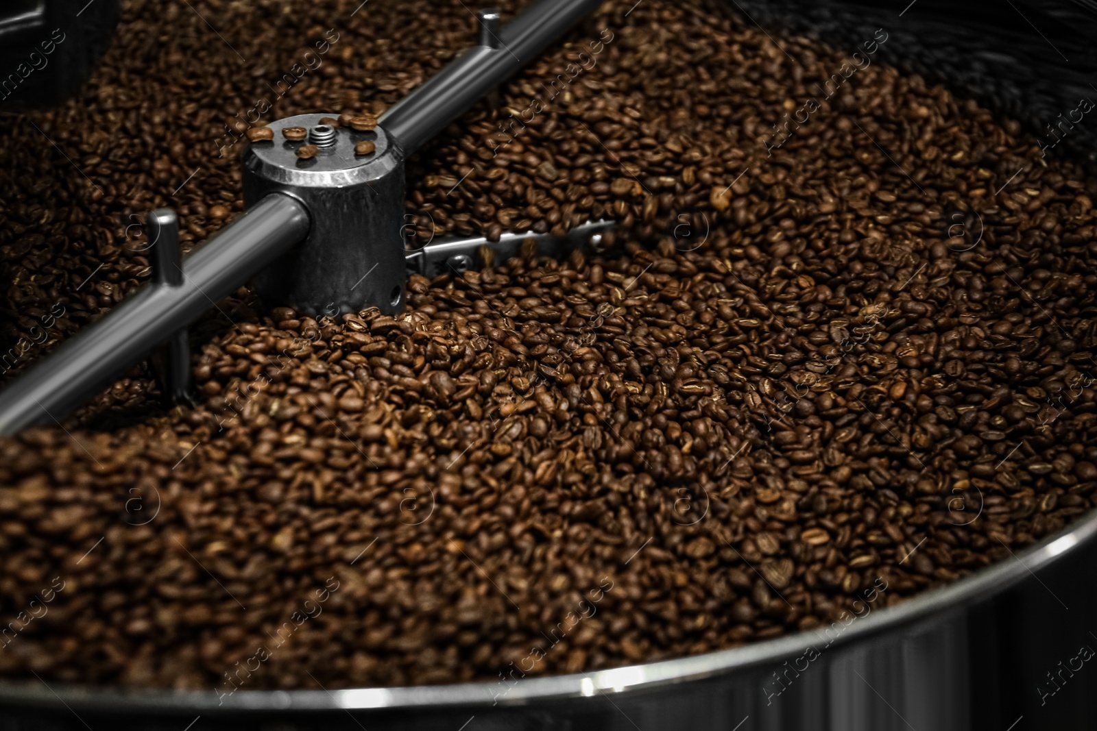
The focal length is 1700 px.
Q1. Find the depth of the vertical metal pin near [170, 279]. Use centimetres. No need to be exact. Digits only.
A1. 76

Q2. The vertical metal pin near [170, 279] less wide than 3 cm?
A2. yep

